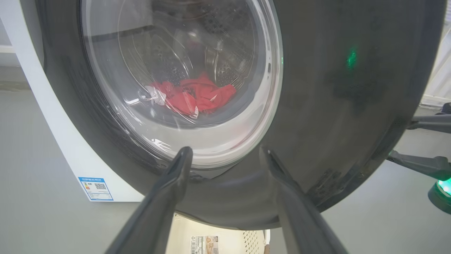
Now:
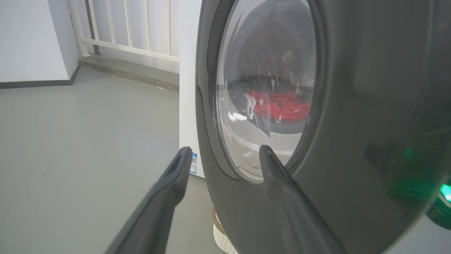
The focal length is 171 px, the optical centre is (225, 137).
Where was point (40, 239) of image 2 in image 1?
out of view
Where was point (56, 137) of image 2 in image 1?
out of view
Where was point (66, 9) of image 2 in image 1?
out of view
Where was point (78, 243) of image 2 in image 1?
out of view
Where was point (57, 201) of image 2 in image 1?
out of view
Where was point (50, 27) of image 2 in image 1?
out of view
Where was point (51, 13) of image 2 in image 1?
out of view
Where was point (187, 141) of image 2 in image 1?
[84, 167]
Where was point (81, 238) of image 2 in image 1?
out of view
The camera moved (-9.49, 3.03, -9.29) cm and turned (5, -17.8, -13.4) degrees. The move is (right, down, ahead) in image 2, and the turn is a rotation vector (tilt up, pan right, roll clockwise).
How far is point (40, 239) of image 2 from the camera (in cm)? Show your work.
Same point in image 1: out of view, so can't triangulate
Depth by eye ~ 44.8 cm
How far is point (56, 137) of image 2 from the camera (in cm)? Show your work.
Same point in image 1: out of view, so can't triangulate
Depth by eye ~ 81.3 cm
